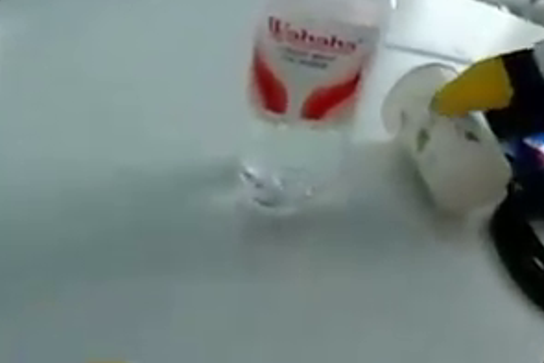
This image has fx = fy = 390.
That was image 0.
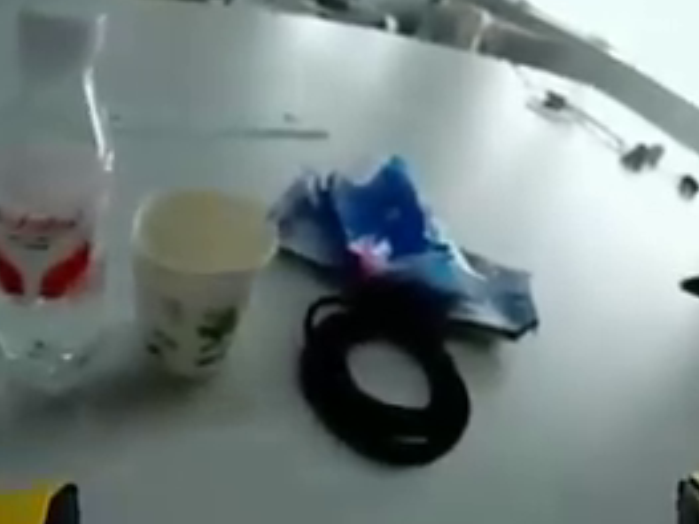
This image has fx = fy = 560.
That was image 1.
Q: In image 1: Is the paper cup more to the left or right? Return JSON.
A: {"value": "left"}
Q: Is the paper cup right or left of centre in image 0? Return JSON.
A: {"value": "right"}
